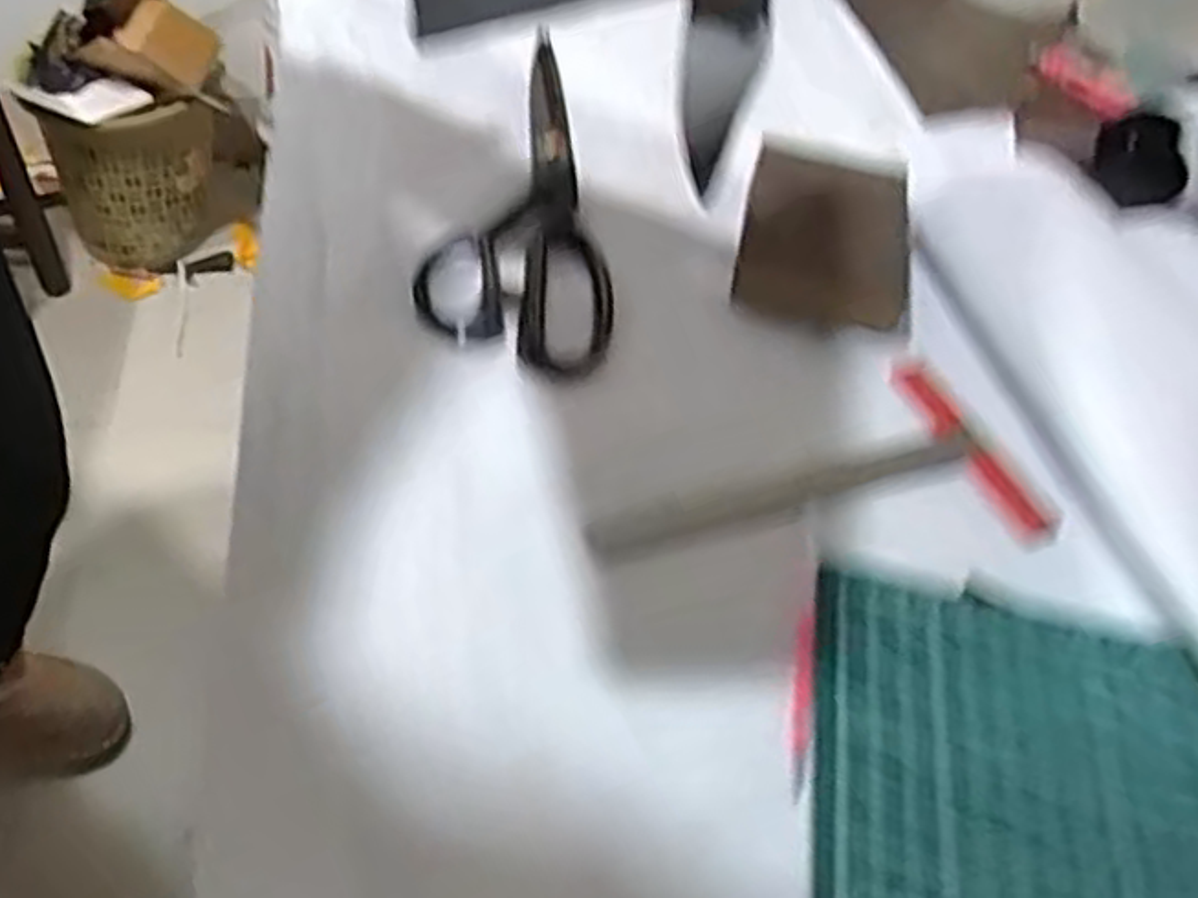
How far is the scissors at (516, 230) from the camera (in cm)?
53.8
